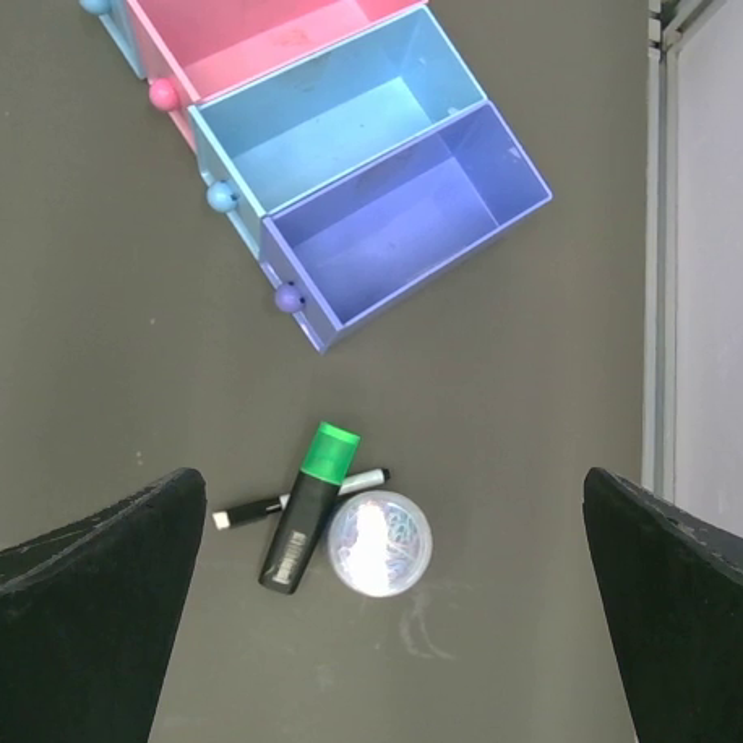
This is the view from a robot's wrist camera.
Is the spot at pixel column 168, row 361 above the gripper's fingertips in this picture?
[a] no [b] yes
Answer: [b]
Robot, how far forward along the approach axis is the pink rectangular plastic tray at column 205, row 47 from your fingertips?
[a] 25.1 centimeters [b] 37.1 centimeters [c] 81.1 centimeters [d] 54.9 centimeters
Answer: [b]
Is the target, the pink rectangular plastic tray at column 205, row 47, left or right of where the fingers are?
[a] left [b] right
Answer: [a]
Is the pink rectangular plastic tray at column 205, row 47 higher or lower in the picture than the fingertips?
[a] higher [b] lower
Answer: [a]
